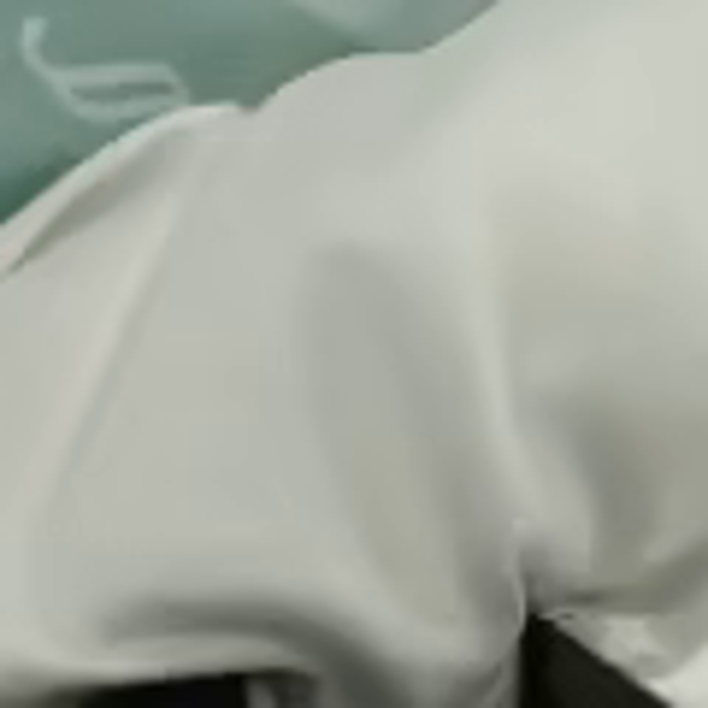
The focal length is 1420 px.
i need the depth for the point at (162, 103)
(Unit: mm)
Depth: 187 mm.
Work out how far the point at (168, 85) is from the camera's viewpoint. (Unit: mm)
Looks like 187 mm.
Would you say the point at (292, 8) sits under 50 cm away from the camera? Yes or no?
yes
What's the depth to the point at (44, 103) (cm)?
17 cm from the camera.
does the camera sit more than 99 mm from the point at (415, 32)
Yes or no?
yes
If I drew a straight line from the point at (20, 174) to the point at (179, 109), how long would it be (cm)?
My estimate is 3 cm.
